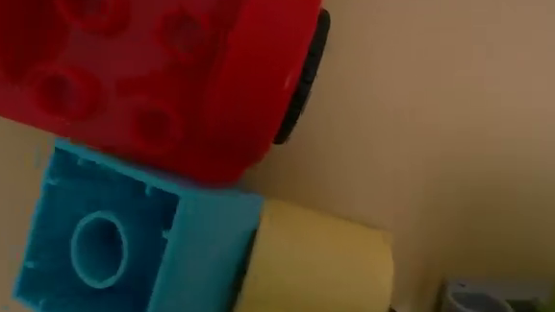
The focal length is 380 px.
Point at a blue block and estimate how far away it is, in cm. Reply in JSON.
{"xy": [208, 252], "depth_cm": 6.0}
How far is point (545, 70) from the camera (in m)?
0.09
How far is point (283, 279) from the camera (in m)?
0.07
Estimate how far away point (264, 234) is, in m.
0.07
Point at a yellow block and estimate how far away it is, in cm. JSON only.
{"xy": [318, 259], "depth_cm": 7.1}
